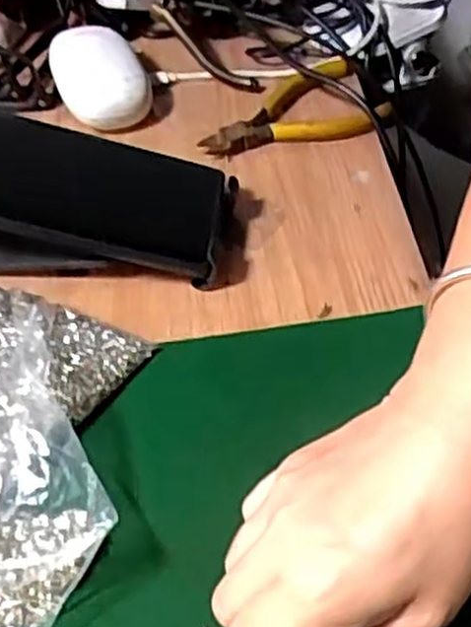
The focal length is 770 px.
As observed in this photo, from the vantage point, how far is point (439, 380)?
9.79 inches

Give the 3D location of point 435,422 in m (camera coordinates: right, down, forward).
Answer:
(0.063, 0.035, 0.239)

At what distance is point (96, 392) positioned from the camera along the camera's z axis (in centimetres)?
35.3

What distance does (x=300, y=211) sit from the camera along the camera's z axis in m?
0.44

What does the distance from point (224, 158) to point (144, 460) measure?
0.21 meters

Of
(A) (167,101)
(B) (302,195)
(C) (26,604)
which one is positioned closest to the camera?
(C) (26,604)

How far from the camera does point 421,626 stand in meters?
0.24

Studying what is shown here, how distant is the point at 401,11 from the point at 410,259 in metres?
0.26

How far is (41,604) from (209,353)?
0.13 meters

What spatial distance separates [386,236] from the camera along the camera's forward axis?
41.5 cm

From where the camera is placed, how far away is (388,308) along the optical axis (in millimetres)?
383

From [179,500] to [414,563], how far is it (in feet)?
0.40

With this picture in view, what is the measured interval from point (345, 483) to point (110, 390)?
14.9cm

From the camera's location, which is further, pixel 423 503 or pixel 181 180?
pixel 181 180

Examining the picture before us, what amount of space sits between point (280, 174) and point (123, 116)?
0.353ft

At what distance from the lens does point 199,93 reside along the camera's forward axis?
535 mm

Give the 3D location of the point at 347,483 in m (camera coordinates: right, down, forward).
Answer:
(0.036, 0.054, 0.241)

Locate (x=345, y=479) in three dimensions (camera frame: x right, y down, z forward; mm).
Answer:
(35, 53, 243)

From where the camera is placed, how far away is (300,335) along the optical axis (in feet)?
1.23

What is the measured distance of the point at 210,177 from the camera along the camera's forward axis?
427mm

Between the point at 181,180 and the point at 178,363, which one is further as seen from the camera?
the point at 181,180

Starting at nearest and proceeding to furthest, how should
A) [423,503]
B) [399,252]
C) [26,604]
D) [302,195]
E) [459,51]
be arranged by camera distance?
[423,503]
[26,604]
[399,252]
[302,195]
[459,51]

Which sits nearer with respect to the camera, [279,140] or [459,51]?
[279,140]
